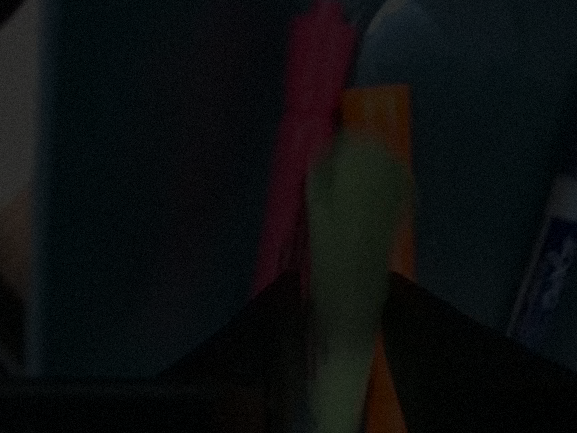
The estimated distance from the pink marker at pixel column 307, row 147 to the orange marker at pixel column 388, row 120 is 2 centimetres.
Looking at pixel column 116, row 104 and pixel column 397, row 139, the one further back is pixel column 397, row 139.
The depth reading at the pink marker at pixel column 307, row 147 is 12 centimetres.
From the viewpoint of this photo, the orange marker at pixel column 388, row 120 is 11 centimetres away.
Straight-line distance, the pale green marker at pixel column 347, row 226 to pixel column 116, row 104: 5 centimetres.
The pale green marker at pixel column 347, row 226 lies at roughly 9 centimetres from the camera.
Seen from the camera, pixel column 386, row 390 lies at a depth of 12 centimetres.
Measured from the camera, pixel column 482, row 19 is 12 centimetres away.
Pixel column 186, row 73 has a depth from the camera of 11 centimetres.
